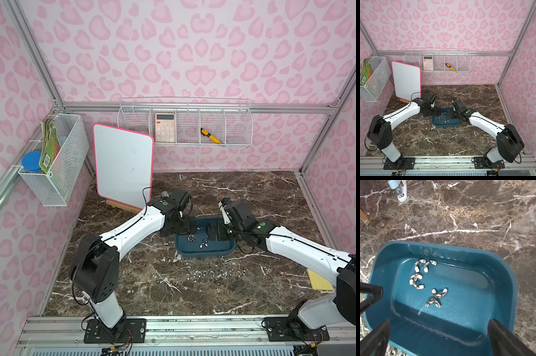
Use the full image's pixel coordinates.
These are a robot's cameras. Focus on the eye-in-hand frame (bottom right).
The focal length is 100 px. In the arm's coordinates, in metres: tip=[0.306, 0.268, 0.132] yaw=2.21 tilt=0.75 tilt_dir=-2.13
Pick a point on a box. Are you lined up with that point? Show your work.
Box: pixel (513, 287)
Spot straight below the gripper: (456, 309)
Error right in the picture ≈ 0.081 m
Error up in the picture ≈ 0.036 m
Picture right, in the arm's axes = (cos(yaw), sin(yaw)) = (cos(2.21), sin(2.21)) = (-0.597, 0.803)
Picture up, in the arm's axes = (-sin(yaw), cos(yaw)) = (-0.803, -0.597)
Move = error right · picture right + error up · picture up = 0.081 · (-0.597, 0.803) + 0.036 · (-0.803, -0.597) = (-0.077, 0.044) m
New position = tip + move = (0.306, 0.268) + (-0.077, 0.044) = (0.229, 0.312) m
Distance to move = √((-0.077)² + 0.044²) = 0.089 m
Lined up (within 0.02 m)? 0.089 ≥ 0.02, so no
